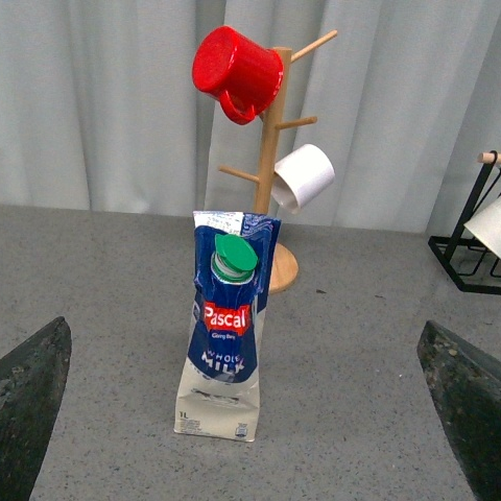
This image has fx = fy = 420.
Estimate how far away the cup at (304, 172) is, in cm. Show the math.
Real span ≈ 8.4 cm
Edge pixels: (274, 199), (324, 155)
Apparent span = √((324 - 274)² + (199 - 155)²) = 67 px
Depth = focal length × real span / apparent span = 420 × 8.4 / 67 = 52.7 cm
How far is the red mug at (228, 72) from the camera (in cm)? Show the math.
Real span ≈ 9.2 cm
Edge pixels: (195, 55), (274, 97)
Apparent span = √((274 - 195)² + (97 - 55)²) = 89 px
Depth = focal length × real span / apparent span = 420 × 9.2 / 89 = 43.4 cm
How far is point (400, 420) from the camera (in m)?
0.403
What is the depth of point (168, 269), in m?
0.587
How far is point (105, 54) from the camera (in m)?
0.587
